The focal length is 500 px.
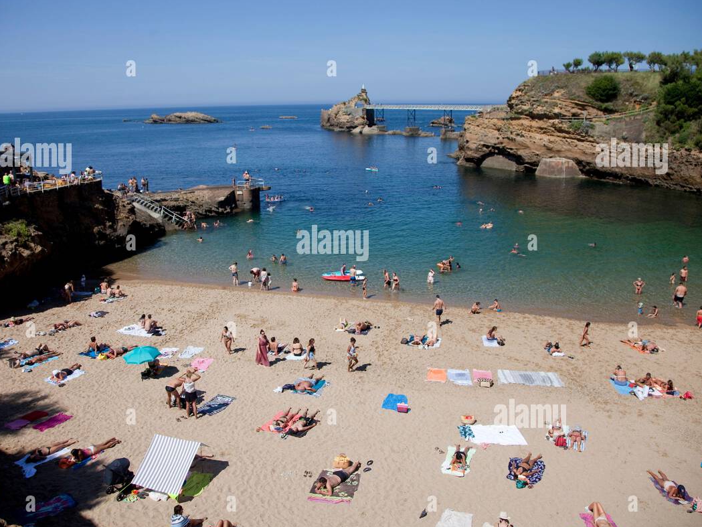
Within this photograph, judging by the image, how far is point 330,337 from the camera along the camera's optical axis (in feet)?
62.7

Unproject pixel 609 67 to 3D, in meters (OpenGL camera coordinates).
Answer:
(29.97, 22.71, -59.96)

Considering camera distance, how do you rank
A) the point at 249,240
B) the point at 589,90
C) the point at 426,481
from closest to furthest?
the point at 426,481 → the point at 249,240 → the point at 589,90

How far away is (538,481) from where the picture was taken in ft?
36.1

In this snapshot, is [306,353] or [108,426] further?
[306,353]

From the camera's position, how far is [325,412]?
13.7 meters

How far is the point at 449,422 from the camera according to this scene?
43.7 feet

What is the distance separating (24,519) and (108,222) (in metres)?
24.4

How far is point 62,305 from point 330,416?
591 inches

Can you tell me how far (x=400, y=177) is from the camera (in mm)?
61008

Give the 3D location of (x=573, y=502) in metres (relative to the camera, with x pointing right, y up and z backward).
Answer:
(4.59, -4.93, -10.43)

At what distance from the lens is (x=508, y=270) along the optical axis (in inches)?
1107

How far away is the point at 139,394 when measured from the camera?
565 inches

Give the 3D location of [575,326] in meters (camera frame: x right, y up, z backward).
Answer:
(9.08, -2.56, -20.63)

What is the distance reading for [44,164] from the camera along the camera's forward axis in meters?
67.3

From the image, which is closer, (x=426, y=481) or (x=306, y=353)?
(x=426, y=481)

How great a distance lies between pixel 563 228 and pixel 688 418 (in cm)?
2494

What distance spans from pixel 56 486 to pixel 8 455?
2002mm

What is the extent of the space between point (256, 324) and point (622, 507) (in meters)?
13.9

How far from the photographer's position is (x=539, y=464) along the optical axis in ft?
37.7

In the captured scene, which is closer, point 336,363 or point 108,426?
point 108,426

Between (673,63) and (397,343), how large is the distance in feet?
170

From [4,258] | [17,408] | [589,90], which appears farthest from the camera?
[589,90]
